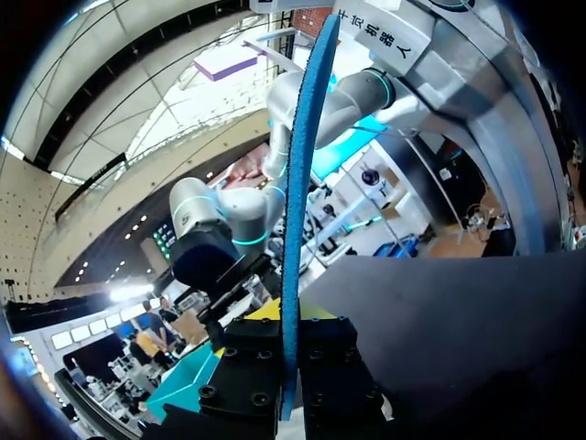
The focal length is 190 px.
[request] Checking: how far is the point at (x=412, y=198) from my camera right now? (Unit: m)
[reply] Around 1.68 meters
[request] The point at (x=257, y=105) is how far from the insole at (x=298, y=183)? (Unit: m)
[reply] Around 6.60 meters
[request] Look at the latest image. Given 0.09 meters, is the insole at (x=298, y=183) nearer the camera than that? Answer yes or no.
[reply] Yes
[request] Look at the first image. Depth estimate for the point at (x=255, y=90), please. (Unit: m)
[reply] Around 4.73 meters
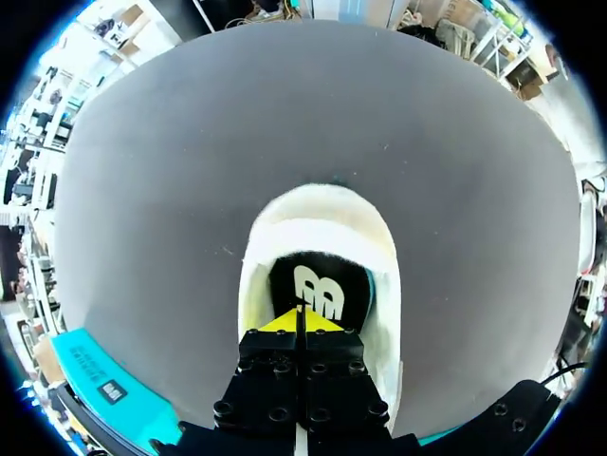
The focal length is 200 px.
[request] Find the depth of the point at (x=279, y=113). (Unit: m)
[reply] Around 0.18 meters
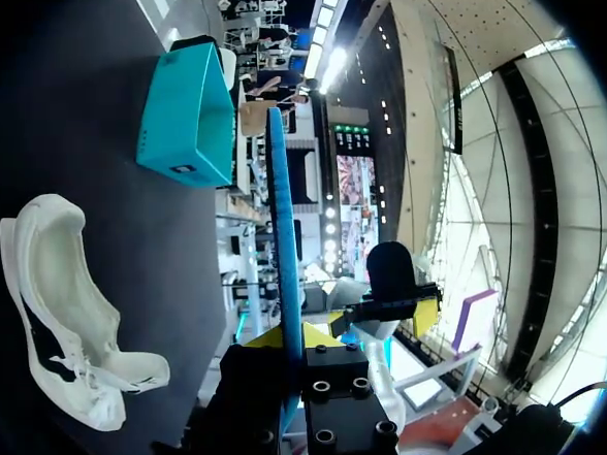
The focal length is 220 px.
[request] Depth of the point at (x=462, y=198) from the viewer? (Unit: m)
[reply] Around 4.44 meters
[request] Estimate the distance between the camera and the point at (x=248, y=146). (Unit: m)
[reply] Around 2.89 meters
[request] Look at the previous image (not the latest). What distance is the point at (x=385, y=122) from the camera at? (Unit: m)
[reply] Around 0.17 meters
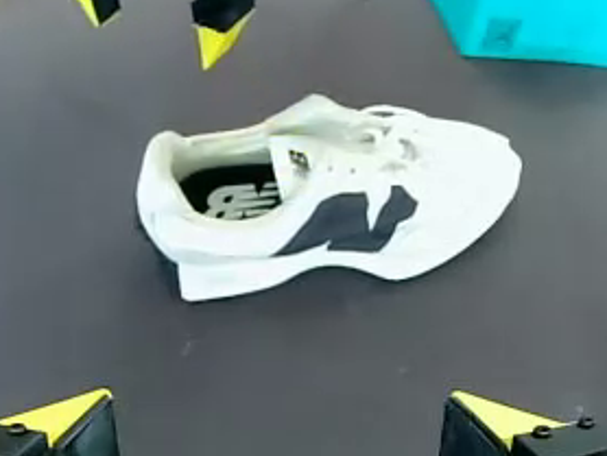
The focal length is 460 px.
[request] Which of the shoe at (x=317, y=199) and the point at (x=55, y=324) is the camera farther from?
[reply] The point at (x=55, y=324)
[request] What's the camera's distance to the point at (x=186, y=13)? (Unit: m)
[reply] Around 0.50 meters
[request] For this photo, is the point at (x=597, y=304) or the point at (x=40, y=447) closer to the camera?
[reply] The point at (x=40, y=447)
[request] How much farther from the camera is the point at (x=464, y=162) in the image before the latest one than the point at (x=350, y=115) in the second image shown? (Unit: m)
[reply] 4.10 meters
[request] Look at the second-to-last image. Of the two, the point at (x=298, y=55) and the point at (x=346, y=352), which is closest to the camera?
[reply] The point at (x=346, y=352)
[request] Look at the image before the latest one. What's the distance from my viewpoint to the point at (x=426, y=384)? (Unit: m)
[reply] Around 2.22 meters
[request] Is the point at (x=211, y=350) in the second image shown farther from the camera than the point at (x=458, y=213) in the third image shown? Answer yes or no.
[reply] No
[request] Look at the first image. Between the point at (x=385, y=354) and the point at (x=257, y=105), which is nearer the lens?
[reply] The point at (x=385, y=354)
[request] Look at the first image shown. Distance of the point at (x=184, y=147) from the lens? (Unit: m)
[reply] Around 5.19 meters
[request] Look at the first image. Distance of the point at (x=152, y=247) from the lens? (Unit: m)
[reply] Around 5.58 meters
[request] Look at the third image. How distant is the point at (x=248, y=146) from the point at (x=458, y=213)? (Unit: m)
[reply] Around 5.03 meters
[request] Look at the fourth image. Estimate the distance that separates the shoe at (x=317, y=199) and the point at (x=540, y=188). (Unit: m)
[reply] Around 0.24 meters
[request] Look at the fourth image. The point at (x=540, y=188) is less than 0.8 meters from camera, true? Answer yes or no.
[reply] Yes
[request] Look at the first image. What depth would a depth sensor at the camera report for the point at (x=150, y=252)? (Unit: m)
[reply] Around 5.52 meters
